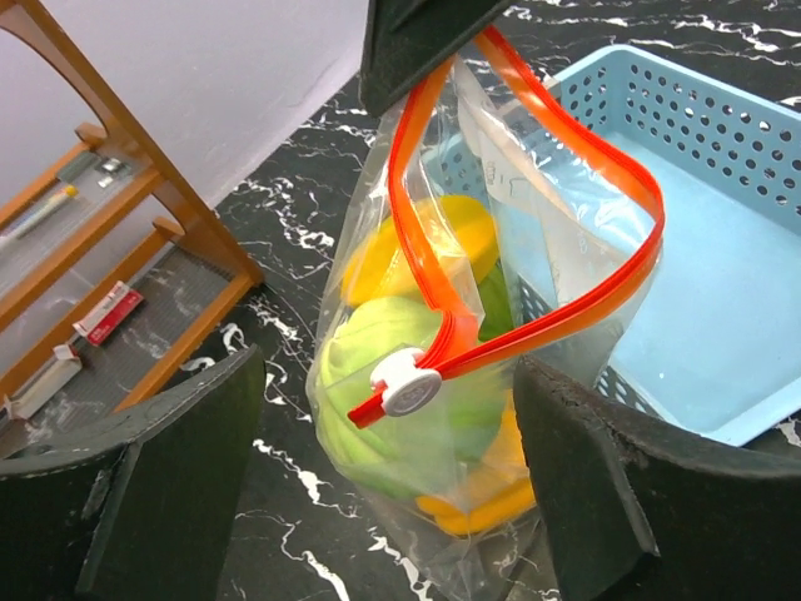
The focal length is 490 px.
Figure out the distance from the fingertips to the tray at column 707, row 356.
275 mm.
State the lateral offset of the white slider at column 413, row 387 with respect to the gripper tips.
Right by 9 mm.
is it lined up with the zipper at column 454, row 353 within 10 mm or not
No.
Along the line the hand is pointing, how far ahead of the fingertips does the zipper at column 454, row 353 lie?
13 mm.
